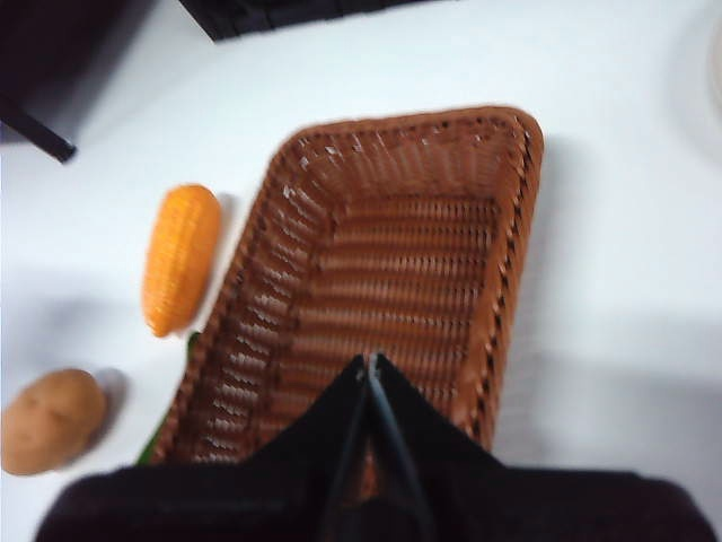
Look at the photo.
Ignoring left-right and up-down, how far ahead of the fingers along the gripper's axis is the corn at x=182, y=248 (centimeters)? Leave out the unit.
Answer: 27.9
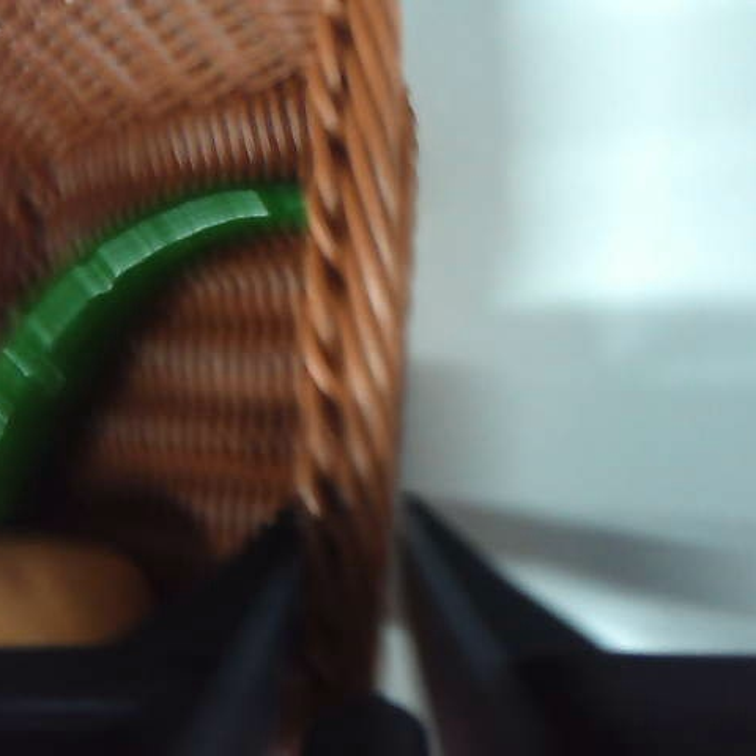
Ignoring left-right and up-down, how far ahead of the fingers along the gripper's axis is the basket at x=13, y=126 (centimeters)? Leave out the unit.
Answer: 11.6
